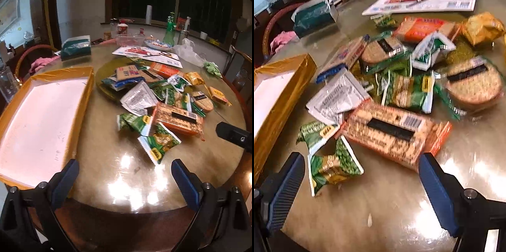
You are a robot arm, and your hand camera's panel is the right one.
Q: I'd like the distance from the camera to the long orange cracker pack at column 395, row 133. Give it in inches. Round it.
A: 8 inches
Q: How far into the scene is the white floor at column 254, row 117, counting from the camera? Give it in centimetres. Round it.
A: 36 centimetres
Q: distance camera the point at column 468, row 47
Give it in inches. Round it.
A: 11 inches
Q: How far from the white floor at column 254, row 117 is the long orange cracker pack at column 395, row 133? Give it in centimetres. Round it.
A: 33 centimetres
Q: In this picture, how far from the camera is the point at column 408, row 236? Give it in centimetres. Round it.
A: 18 centimetres
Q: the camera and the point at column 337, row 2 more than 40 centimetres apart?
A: yep
